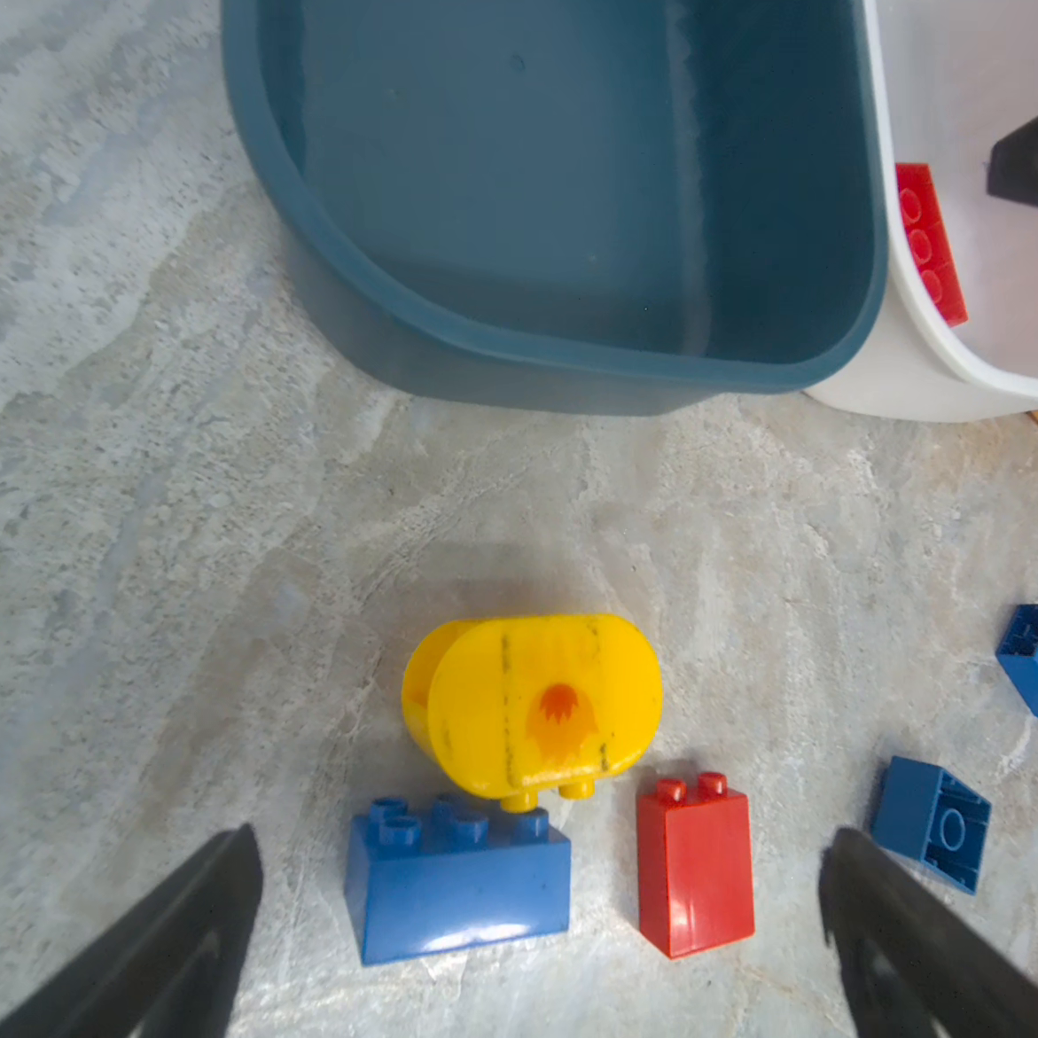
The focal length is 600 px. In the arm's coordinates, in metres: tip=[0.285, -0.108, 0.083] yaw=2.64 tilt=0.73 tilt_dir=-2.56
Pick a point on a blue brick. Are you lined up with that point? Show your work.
Blue brick: pixel (461, 883)
Spot straight below the gripper: (456, 793)
Offset right in the image ~ 0.002 m
Offset up in the image ~ -0.017 m
Image right, in the arm's axes = (cos(yaw), sin(yaw)) = (cos(2.64), sin(2.64)) = (-0.877, 0.481)
Image up, in the arm's axes = (-sin(yaw), cos(yaw)) = (-0.481, -0.877)
Move = offset right * image right + offset up * image up = 0.002 * (-0.877, 0.481) + (-0.017) * (-0.481, -0.877) = (0.006, 0.016) m
New position = tip + move = (0.285, -0.108) + (0.006, 0.016) = (0.291, -0.092) m
Length of the move = sqrt(0.006**2 + 0.016**2) = 0.017 m
Lined up (within 0.02 m)? 0.017 < 0.02, so yes
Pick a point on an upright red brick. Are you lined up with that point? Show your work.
Upright red brick: pixel (698, 864)
Spot straight below the gripper: (456, 793)
Offset right in the image ~ 0.079 m
Offset up in the image ~ -0.030 m
Image right, in the arm's axes = (cos(yaw), sin(yaw)) = (cos(2.64), sin(2.64)) = (-0.877, 0.481)
Image up, in the arm's axes = (-sin(yaw), cos(yaw)) = (-0.481, -0.877)
Move = offset right * image right + offset up * image up = 0.079 * (-0.877, 0.481) + (-0.030) * (-0.481, -0.877) = (-0.055, 0.064) m
New position = tip + move = (0.285, -0.108) + (-0.055, 0.064) = (0.230, -0.044) m
Length of the move = sqrt((-0.055)**2 + 0.064**2) = 0.084 m
Lined up (within 0.02 m)? 0.084 >= 0.02, so no
